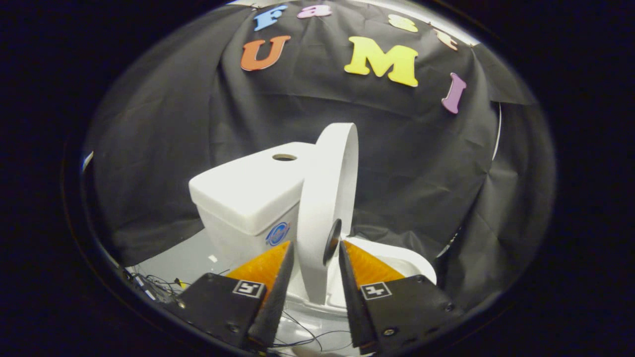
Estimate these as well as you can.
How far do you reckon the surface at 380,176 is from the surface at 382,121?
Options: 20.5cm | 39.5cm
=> 39.5cm
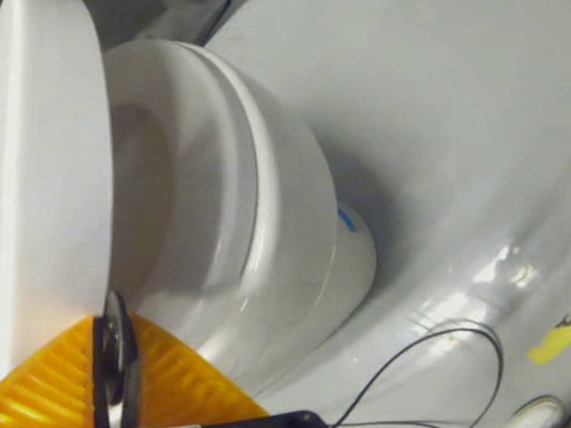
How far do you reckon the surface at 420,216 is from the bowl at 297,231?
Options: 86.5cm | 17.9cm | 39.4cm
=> 39.4cm
